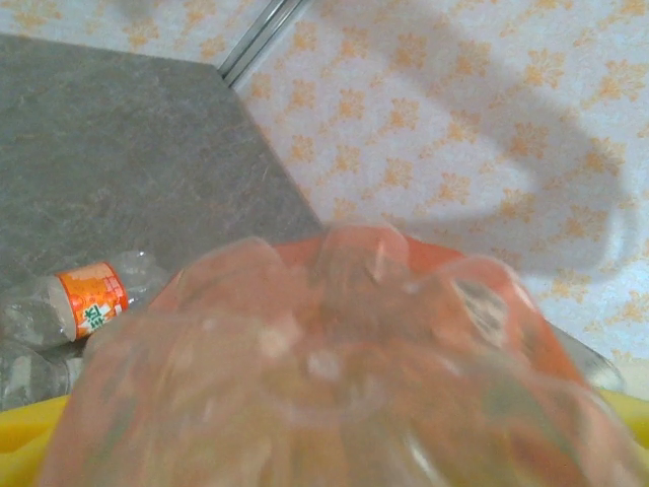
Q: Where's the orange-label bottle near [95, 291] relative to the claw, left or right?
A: Left
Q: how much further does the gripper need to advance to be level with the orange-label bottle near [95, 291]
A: 19.8 centimeters
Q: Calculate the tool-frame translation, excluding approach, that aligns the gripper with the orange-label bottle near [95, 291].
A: 18.4 centimeters to the left; 10.1 centimeters down
